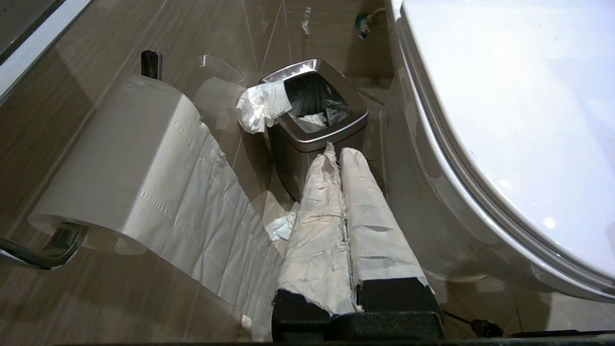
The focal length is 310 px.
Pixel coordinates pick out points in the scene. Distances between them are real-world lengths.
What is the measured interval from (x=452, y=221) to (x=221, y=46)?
450mm

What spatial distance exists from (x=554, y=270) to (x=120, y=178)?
0.409m

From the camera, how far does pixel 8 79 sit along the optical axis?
90 mm

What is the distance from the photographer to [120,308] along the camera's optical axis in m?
0.305

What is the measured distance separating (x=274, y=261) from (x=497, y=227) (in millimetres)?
297

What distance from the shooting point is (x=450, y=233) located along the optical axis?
0.502 metres

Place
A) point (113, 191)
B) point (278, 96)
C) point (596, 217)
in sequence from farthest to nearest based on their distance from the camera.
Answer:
1. point (278, 96)
2. point (596, 217)
3. point (113, 191)

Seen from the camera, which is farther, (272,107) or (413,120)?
(272,107)

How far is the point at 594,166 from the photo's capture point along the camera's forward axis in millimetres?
352

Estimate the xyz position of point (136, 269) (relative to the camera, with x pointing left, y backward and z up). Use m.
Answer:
(0.181, -0.326, -0.099)

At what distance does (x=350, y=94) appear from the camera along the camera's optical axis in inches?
26.01

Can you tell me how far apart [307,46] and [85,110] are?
0.914 m

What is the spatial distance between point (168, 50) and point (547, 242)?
0.454 m

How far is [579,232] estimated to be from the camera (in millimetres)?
313

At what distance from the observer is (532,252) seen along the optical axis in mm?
332

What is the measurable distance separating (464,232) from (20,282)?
0.473 m

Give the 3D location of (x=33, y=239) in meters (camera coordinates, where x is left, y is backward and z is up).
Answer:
(0.187, -0.210, -0.043)

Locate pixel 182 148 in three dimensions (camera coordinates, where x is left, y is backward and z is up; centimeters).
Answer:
(8.7, -21.5, 2.0)

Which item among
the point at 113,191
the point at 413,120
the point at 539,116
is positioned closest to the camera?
the point at 113,191

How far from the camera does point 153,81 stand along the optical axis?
0.672ft

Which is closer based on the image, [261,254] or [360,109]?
[261,254]

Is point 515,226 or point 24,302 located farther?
point 515,226

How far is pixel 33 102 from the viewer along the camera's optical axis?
0.202 m
